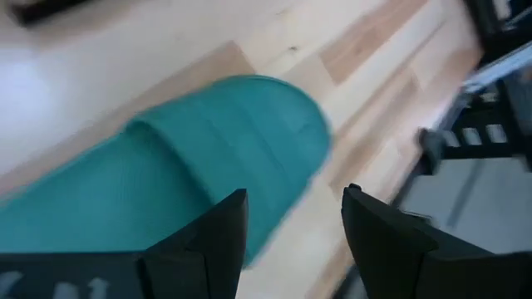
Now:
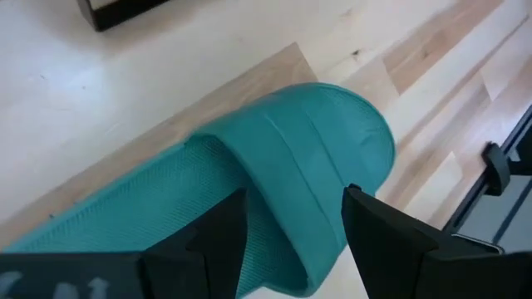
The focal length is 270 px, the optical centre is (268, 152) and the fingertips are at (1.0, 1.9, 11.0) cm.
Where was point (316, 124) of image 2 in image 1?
[250, 113]
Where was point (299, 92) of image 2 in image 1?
[236, 84]
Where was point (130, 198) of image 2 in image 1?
[67, 189]
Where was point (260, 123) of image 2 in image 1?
[193, 110]
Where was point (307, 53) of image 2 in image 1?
[245, 49]
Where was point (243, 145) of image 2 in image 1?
[174, 130]
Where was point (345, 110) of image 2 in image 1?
[280, 99]
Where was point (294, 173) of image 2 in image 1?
[229, 158]
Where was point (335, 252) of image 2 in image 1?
[270, 225]
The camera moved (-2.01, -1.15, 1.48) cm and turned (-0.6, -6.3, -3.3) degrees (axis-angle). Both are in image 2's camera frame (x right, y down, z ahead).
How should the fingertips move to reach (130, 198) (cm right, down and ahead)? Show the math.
Match in image 1: (67, 189)
Lens distortion: small
With the camera's turn undone = (67, 189) rotated by (0.6, 6.3, 3.3) degrees = (108, 174)
Shift in y = 174 − 198 = -24 px
Pixels from centre = 174 − 152 = 22 px
Depth = (focal length × move down − pixels from centre × move ahead) / shift = (270 × (-1.15) − 22 × 1.48) / (-24) = (-310.5 − 32.56) / (-24) = -343.06 / (-24) = 14.3 cm
Right of the camera = (x − centre x) × depth / focal length = (130 − 268) × 14.3 / 270 = -7.3 cm
Down from the camera = (y − centre y) × depth / focal length = (198 − 152) × 14.3 / 270 = 2.4 cm
Offset = (right, down, depth) − fingertips = (-7.3, 2.4, 14.3) − (1.0, 1.9, 11.0) = (-8.3, 0.5, 3.3) cm
If I closed now, would that point be between the fingertips? no
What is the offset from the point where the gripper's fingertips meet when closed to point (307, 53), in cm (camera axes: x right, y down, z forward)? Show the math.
Match in image 1: (245, 49)
Lens distortion: small
With the camera's turn undone = (245, 49) rotated by (0.6, 6.3, 3.3) degrees = (281, 46)
Shift in x = 281 − 307 = -26 px
Pixels from centre = 281 − 268 = 13 px
Depth = (focal length × move right − pixels from centre × move ahead) / shift = (270 × (-2.01) − 13 × 1.48) / (-26) = (-542.7 − 19.24) / (-26) = -561.94 / (-26) = 21.6 cm
Right of the camera = (x − centre x) × depth / focal length = (307 − 268) × 21.6 / 270 = 3.1 cm
Down from the camera = (y − centre y) × depth / focal length = (53 − 152) × 21.6 / 270 = -7.9 cm
Offset = (right, down, depth) − fingertips = (3.1, -7.9, 21.6) − (1.0, 1.9, 11.0) = (2.1, -9.8, 10.6) cm
If I closed now, would that point be between the fingertips? no
